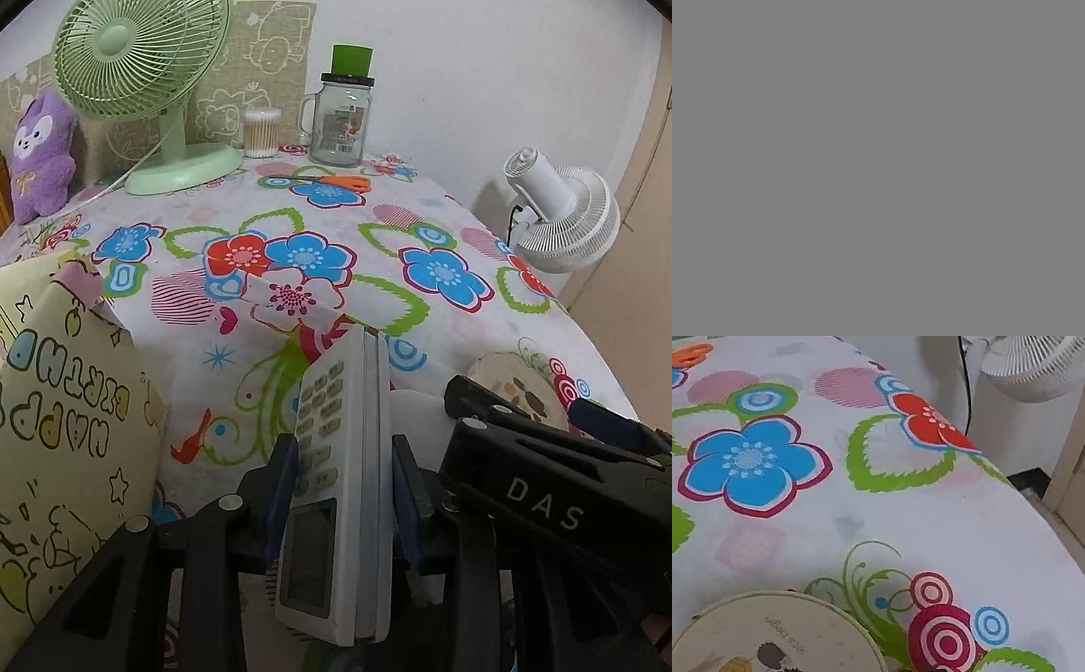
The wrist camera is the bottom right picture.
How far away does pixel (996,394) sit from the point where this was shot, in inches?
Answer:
Roughly 35.5 inches.
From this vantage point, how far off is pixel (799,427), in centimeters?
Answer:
Roughly 21.9 centimeters.
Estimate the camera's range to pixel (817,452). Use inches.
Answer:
Roughly 8.0 inches.
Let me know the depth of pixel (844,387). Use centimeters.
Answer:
Roughly 25.7 centimeters.
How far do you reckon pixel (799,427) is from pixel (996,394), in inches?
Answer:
Roughly 31.7 inches.
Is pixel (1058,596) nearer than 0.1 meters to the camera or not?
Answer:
No.
